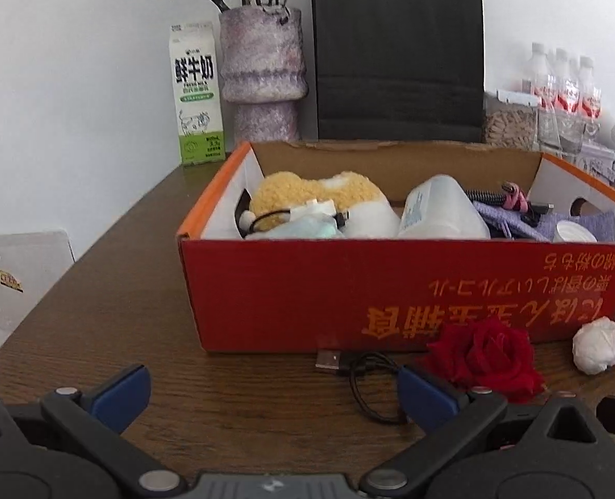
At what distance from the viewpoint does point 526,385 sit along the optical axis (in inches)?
5.69

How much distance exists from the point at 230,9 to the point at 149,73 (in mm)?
231

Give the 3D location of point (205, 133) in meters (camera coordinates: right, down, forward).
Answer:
(-0.160, -0.188, 0.586)

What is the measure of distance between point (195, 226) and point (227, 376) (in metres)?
0.080

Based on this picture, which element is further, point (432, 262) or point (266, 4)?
point (266, 4)

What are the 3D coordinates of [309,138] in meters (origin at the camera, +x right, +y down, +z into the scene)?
(0.005, -0.193, 0.658)

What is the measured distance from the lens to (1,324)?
923 mm

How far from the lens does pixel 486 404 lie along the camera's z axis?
0.087 m

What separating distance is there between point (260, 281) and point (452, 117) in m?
0.490

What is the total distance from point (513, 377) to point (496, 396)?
0.228ft

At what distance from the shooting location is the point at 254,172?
35.4cm

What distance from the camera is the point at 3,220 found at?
2.508 feet

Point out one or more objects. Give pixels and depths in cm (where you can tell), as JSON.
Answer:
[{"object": "crumpled white tissue", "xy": [602, 345], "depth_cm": 17.2}, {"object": "red cardboard box", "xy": [382, 297], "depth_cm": 18.3}, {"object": "plush toy", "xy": [318, 194]}, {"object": "black paper bag", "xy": [397, 48], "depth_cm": 50.9}, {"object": "milk carton", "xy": [196, 95], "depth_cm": 55.7}, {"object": "black USB cable", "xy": [360, 376]}]

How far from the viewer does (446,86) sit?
524 mm

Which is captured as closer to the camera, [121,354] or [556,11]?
[121,354]

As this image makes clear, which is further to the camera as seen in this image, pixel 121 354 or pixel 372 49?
pixel 372 49

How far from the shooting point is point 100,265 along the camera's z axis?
30.5cm

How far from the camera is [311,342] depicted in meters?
0.200
